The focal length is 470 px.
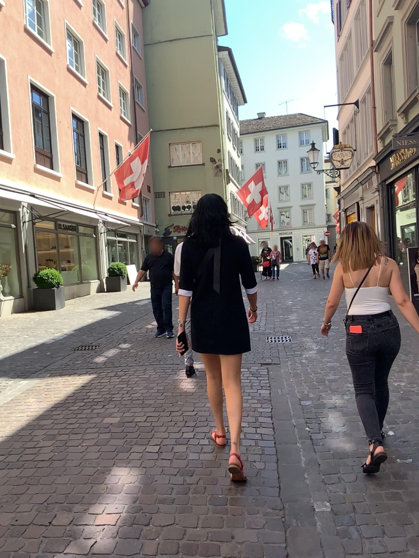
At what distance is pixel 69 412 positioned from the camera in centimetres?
395

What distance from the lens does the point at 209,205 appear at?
9.32ft

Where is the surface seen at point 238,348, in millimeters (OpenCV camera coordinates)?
(172, 447, 2914)

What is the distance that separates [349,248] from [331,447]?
1338mm

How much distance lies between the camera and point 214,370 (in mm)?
3127

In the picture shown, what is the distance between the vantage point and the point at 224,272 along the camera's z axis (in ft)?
9.49

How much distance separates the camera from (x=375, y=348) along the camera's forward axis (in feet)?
9.51

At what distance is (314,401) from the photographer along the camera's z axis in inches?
159

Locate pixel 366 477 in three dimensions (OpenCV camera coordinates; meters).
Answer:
(0.90, 1.16, 2.69)

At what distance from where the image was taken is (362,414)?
2.97 meters

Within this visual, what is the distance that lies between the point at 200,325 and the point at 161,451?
3.10 feet

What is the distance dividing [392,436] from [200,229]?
1.92 metres

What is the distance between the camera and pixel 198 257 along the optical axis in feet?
9.47

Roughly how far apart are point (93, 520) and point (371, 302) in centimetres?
200

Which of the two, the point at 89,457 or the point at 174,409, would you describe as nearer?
the point at 89,457

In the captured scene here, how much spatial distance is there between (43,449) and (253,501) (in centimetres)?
157

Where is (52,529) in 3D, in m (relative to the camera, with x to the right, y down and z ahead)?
(-0.77, 1.23, 2.27)

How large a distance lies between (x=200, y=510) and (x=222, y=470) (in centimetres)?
46

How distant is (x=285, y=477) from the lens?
2752mm
